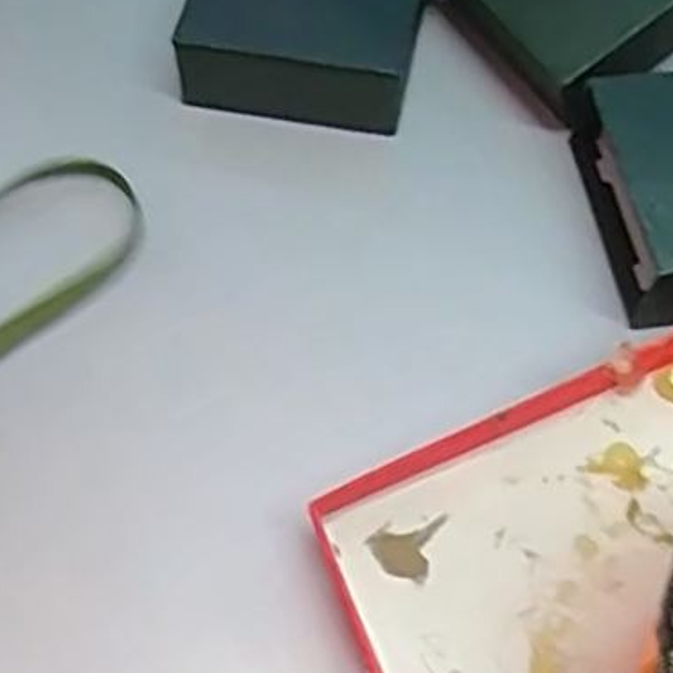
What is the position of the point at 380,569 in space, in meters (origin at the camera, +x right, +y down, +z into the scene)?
(0.014, 0.072, 0.313)

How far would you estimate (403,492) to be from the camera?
0.322 meters

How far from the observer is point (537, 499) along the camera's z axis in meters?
0.323

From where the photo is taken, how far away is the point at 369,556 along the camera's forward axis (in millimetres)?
315

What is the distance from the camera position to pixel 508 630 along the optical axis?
30.5 centimetres

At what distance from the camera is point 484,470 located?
12.84 inches

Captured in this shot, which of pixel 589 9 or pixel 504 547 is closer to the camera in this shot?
pixel 504 547

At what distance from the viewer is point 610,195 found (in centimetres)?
39.6

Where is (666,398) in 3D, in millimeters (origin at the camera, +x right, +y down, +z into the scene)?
(110, 21, 334)

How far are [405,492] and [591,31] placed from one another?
195mm

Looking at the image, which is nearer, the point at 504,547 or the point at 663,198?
the point at 504,547

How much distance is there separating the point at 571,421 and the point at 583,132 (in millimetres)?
132

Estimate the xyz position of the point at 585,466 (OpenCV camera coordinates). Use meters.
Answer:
(0.081, 0.042, 0.325)

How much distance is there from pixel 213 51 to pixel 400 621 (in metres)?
0.221

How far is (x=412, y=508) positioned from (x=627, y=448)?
7.3cm

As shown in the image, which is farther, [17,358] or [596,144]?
[596,144]

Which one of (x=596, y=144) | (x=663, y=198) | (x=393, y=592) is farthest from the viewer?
(x=596, y=144)

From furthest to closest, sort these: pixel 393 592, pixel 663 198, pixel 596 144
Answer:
pixel 596 144
pixel 663 198
pixel 393 592

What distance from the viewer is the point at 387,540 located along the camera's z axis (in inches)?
12.47

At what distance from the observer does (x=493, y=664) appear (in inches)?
11.83

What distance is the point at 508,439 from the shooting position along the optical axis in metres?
0.330

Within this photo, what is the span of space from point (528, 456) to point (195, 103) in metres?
0.199

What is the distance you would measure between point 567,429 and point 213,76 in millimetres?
195
